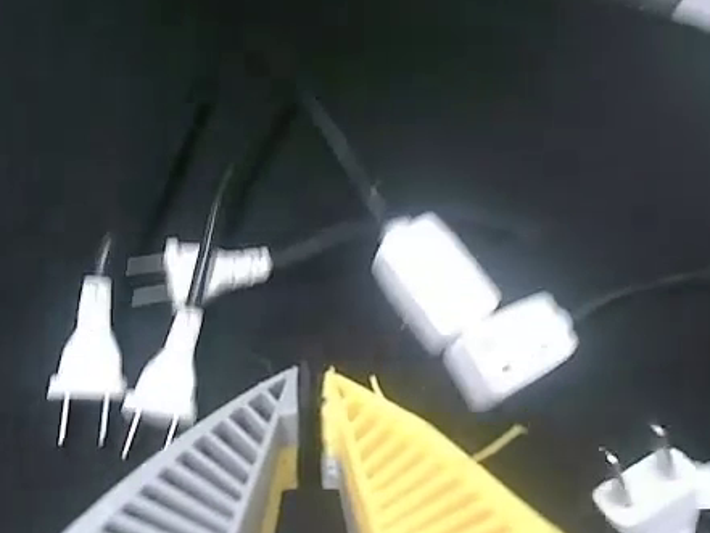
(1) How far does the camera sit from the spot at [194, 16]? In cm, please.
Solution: About 35.3 centimeters
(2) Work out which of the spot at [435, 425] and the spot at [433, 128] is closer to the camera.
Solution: The spot at [435, 425]
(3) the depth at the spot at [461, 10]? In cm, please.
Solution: About 40.7 centimeters
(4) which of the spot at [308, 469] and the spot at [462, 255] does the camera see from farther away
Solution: The spot at [462, 255]
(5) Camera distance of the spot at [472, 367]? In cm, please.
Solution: About 28.2 centimeters
